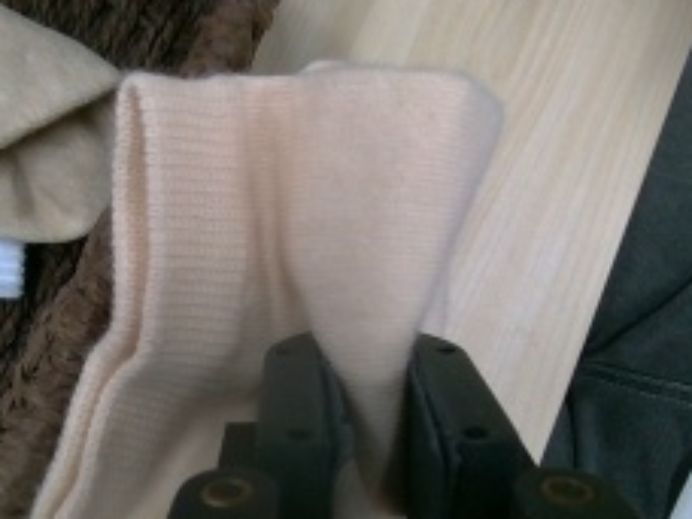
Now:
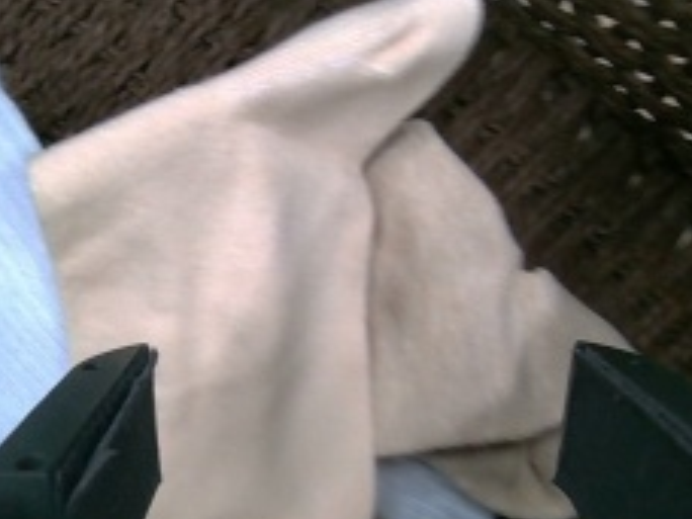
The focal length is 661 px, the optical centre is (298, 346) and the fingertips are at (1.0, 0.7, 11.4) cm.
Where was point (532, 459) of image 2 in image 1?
[35, 182]
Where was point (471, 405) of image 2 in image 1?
out of view
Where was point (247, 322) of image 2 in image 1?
out of view
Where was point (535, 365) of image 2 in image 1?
out of view
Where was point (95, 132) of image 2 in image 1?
out of view
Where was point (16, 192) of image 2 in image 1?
out of view
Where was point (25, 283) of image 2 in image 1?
out of view
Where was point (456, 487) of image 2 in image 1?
out of view
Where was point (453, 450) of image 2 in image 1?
out of view
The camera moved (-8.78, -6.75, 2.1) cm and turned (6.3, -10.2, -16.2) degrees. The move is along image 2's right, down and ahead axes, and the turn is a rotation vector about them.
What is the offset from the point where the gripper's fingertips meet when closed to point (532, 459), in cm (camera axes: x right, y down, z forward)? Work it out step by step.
Match in image 1: (35, 182)
Lens distortion: small
With the camera's turn undone = (35, 182) rotated by (-6.3, 10.2, 16.2) degrees = (208, 216)
Shift in x = 208 - 532 = -324 px
Pixels from centre = 208 - 298 = -90 px
Depth = (focal length * move right - pixels from centre * move ahead) / shift = (661 * (-8.78) - (-90) * 2.1) / (-324) = (-5803.58 - (-189)) / (-324) = -5614.58 / (-324) = 17.3 cm
Right of the camera = (x - centre x) * depth / focal length = (532 - 298) * 17.3 / 661 = 6.1 cm
Down from the camera = (y - centre y) * depth / focal length = (459 - 346) * 17.3 / 661 = 3.0 cm
Offset = (right, down, depth) - fingertips = (6.1, 3.0, 17.3) - (1.0, 0.7, 11.4) = (5.1, 2.3, 5.9) cm
Between the fingers? no
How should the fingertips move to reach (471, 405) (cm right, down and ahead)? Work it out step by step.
Match in image 1: out of view, so can't triangulate
Depth: about 16.0 cm
Right of the camera = (x - centre x) * depth / focal length = (471 - 298) * 16.0 / 661 = 4.2 cm
Down from the camera = (y - centre y) * depth / focal length = (405 - 346) * 16.0 / 661 = 1.4 cm
Offset = (right, down, depth) - fingertips = (4.2, 1.4, 16.0) - (1.0, 0.7, 11.4) = (3.2, 0.7, 4.6) cm
Between the fingers? no
